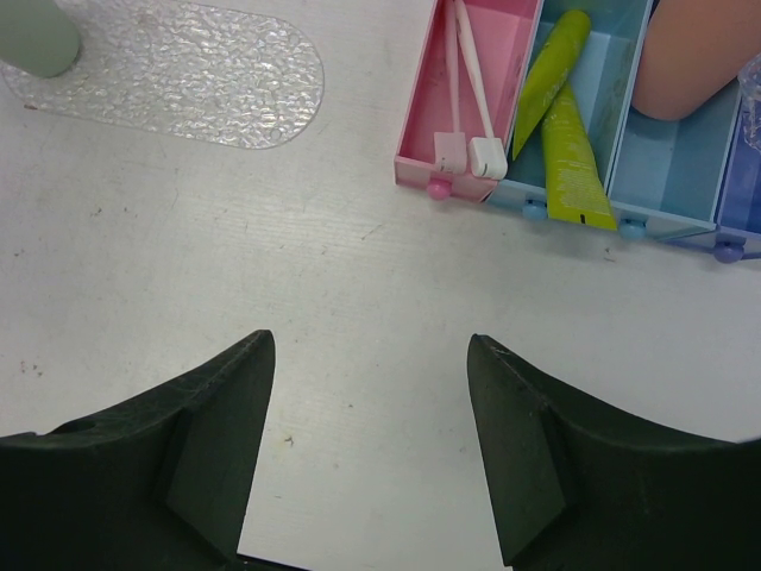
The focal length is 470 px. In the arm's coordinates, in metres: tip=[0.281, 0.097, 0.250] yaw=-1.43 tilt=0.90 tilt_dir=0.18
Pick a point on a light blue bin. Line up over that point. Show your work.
Light blue bin: pixel (603, 76)
Spot straight below the gripper: (386, 315)
Gap right in the image ≈ 0.179 m
Gap up in the image ≈ 0.199 m
Image right, in the arm's axes = (cos(yaw), sin(yaw)) = (cos(-1.43), sin(-1.43)) = (0.140, -0.990)
Image up, in the arm's axes = (-sin(yaw), cos(yaw)) = (0.990, 0.140)
Move = gap right * image right + gap up * image up = 0.179 * (0.140, -0.990) + 0.199 * (0.990, 0.140) = (0.222, -0.149) m
Target = tip + move = (0.281, 0.097) + (0.222, -0.149) = (0.503, -0.052) m
Length of the move = sqrt(0.222^2 + (-0.149)^2) = 0.267 m
Lined up before the move (within 0.02 m)? 0.267 >= 0.02, so no
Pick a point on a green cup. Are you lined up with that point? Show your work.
Green cup: pixel (38, 35)
Spot straight below the gripper: (386, 315)
Gap right in the image ≈ -0.273 m
Gap up in the image ≈ 0.218 m
Image right, in the arm's axes = (cos(yaw), sin(yaw)) = (cos(-1.43), sin(-1.43)) = (0.140, -0.990)
Image up, in the arm's axes = (-sin(yaw), cos(yaw)) = (0.990, 0.140)
Move = gap right * image right + gap up * image up = -0.273 * (0.140, -0.990) + 0.218 * (0.990, 0.140) = (0.178, 0.301) m
Target = tip + move = (0.281, 0.097) + (0.178, 0.301) = (0.459, 0.398) m
Length of the move = sqrt(0.178^2 + 0.301^2) = 0.350 m
Lined up (within 0.02 m)? 0.350 >= 0.02, so no
